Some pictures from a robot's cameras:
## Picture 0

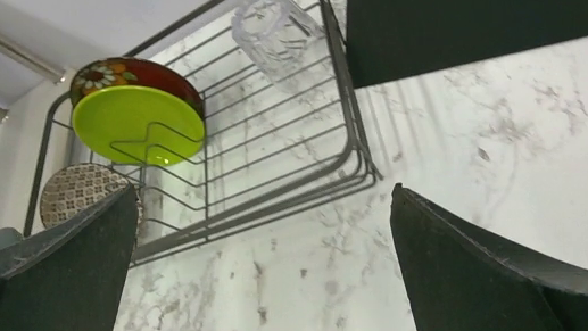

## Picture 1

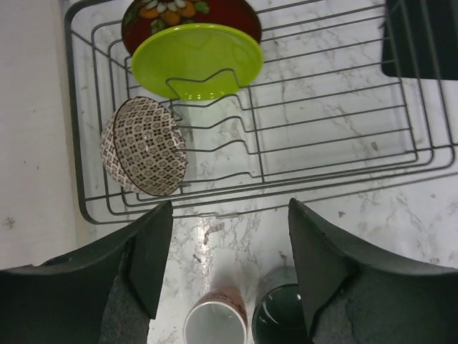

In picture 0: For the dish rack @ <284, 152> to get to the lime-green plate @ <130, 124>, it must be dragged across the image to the left.
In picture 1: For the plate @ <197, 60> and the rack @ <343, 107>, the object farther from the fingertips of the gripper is the rack.
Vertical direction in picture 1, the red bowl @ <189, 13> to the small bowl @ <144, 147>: down.
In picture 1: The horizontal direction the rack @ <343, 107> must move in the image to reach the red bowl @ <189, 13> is left.
